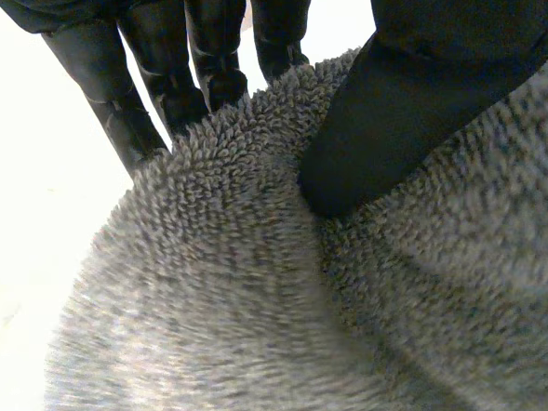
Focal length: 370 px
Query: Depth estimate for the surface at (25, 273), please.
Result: roughly 50.7 centimeters
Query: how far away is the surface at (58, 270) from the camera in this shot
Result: roughly 53.8 centimeters
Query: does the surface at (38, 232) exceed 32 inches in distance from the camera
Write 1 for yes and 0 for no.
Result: 0
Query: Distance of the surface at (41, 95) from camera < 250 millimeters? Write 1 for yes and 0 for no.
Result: 0
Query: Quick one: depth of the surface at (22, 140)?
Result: roughly 53.7 centimeters
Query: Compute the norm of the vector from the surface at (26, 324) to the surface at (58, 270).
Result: roughly 8.7 centimeters
